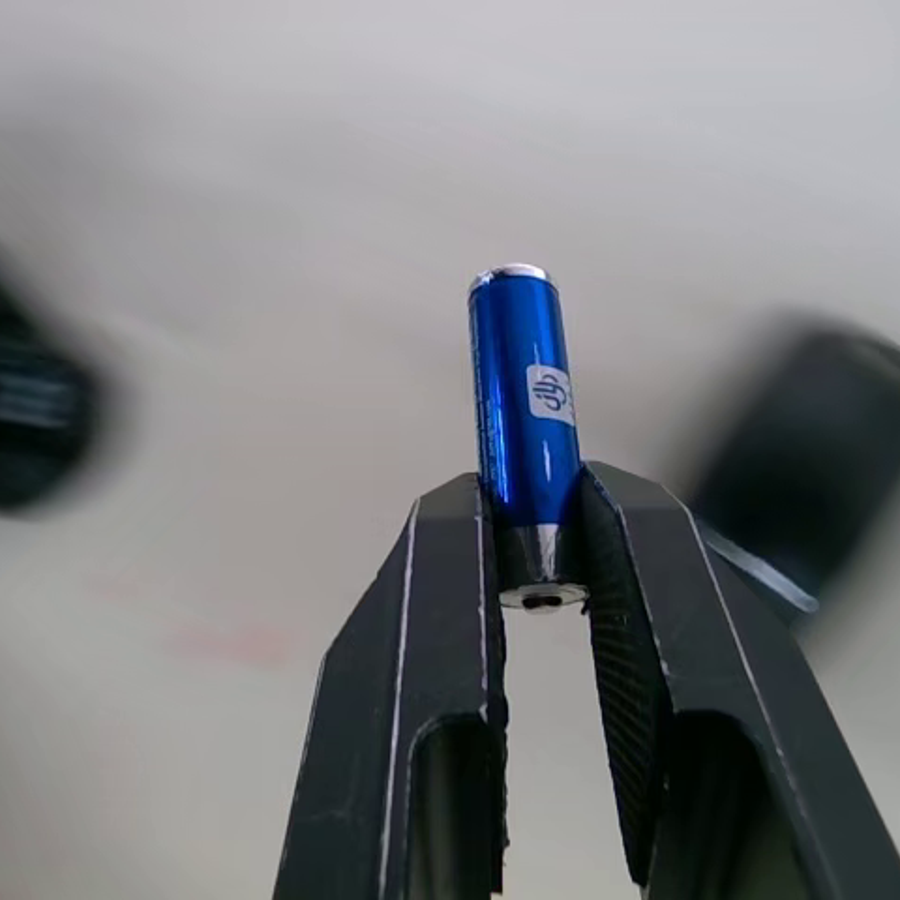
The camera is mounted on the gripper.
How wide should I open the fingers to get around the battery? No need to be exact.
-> 13 millimetres.
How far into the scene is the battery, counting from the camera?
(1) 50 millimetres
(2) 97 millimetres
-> 2
